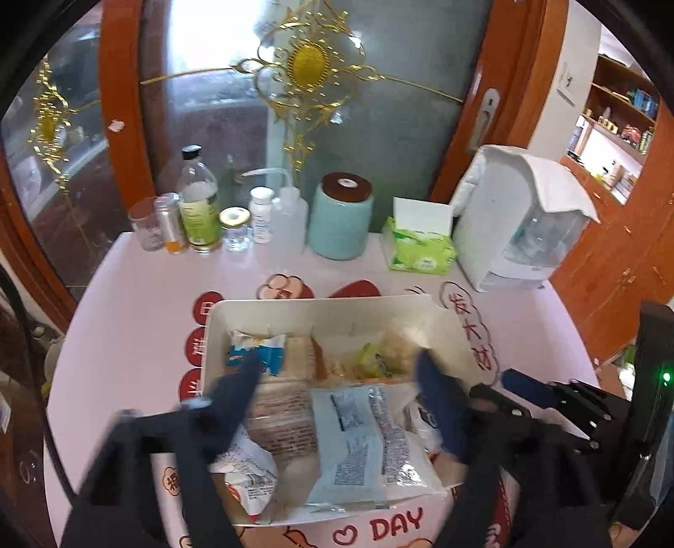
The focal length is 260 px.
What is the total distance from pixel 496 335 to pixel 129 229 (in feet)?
2.794

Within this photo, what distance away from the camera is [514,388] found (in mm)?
162

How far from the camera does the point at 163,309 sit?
355 mm

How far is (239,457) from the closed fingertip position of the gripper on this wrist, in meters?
0.139

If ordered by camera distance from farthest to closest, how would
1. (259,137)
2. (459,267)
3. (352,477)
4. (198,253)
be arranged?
(459,267) → (198,253) → (259,137) → (352,477)

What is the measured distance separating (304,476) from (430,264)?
40.9 centimetres

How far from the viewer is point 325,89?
1.117 feet

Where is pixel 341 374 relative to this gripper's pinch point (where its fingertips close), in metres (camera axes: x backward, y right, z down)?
(-0.180, 0.007, 0.075)

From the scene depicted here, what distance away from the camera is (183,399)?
0.276 m

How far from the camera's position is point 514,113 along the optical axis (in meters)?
0.342

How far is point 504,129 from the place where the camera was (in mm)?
378

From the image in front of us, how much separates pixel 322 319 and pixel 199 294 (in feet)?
0.706

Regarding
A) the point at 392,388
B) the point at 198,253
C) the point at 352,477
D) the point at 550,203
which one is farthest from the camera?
the point at 198,253

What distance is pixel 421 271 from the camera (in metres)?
0.484

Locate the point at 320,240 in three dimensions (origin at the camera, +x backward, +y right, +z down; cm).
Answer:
(-45.7, -2.6, -8.0)

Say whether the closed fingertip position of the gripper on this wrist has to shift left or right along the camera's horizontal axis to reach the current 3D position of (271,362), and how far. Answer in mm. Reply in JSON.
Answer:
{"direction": "left", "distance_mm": 76}

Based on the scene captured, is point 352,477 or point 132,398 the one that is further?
point 132,398

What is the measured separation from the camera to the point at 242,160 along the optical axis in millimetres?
424

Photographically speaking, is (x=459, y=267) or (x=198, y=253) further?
(x=459, y=267)

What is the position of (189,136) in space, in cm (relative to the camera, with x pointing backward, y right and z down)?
(-36.2, -26.7, -27.3)

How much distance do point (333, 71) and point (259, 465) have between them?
525 mm

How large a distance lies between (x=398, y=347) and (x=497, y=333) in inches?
9.27

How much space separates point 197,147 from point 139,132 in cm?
15.5

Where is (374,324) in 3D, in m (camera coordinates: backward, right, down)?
(-0.367, 0.055, 0.055)

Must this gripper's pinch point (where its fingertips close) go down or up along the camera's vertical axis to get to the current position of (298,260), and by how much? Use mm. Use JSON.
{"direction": "up", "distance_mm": 81}

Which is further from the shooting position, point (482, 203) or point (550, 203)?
point (482, 203)

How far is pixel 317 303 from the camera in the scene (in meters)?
0.313
